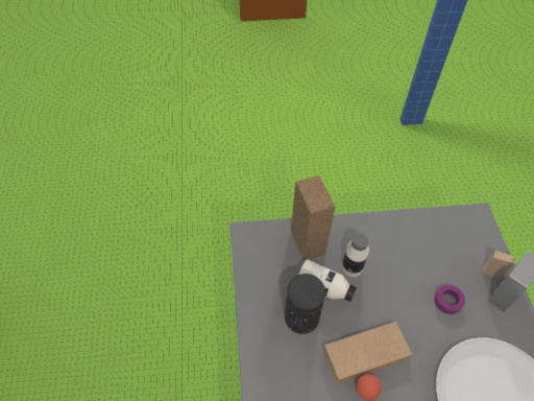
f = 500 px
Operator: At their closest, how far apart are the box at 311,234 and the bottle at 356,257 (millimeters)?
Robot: 38 mm
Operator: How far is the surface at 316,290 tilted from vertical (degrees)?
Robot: 90°
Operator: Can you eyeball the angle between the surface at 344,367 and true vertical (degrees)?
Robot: 90°
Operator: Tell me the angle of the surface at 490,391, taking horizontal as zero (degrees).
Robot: 0°
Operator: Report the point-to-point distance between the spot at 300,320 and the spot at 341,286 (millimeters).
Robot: 114 mm
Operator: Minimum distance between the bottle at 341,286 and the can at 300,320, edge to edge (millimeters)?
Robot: 20 mm
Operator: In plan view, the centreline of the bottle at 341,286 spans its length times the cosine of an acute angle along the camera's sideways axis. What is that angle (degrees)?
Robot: 28°
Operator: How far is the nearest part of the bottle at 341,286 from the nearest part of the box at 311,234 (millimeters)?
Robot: 14 mm
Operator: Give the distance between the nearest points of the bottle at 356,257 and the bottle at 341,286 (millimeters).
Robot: 22 mm
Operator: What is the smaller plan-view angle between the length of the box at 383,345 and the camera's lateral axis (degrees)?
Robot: 18°
